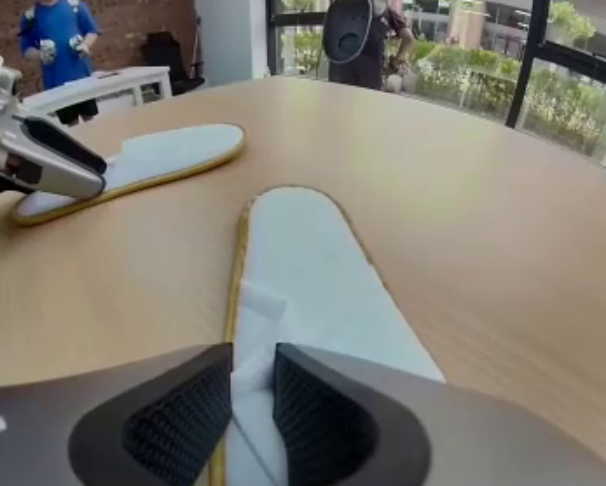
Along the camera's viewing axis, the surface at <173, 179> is 227 millimeters out.
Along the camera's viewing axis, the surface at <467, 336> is 127 millimeters out.
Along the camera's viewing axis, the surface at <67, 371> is 90 millimeters out.
